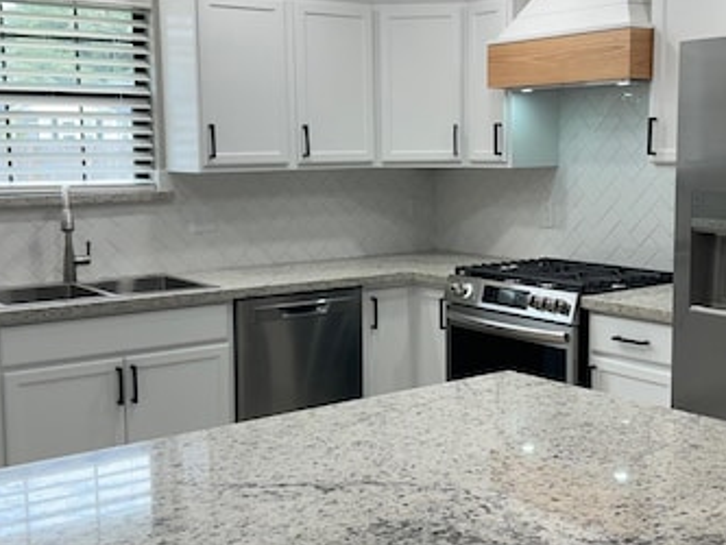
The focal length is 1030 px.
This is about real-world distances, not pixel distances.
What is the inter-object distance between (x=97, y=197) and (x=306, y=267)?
100 centimetres

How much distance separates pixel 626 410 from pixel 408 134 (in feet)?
9.60

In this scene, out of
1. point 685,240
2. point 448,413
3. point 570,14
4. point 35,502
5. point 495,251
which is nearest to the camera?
point 35,502

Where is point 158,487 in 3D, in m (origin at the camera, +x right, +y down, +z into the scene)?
(-0.32, 0.33, 1.62)

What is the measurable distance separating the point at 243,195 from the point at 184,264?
0.43 metres

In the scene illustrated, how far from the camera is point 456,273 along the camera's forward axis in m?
4.29

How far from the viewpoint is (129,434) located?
3917mm

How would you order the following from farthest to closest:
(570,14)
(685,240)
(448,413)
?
(570,14), (685,240), (448,413)

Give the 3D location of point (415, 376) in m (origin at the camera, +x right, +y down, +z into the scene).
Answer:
(0.23, 0.46, 4.58)

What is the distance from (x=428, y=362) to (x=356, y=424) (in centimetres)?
258

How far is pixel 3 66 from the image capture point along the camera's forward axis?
4.23m

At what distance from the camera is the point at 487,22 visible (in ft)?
14.9

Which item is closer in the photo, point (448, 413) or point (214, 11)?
point (448, 413)

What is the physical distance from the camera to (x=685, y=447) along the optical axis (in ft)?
5.72

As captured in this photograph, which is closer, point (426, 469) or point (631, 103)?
point (426, 469)

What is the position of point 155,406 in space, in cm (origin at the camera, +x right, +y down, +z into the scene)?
(-78, 51, 396)

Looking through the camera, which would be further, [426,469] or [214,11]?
[214,11]

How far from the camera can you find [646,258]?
14.0 ft

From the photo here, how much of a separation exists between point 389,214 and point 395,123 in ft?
2.09

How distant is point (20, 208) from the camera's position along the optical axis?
4.24m

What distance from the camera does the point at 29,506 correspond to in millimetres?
1546

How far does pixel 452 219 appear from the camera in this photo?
532 centimetres

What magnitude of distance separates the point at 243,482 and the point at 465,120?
10.7 ft
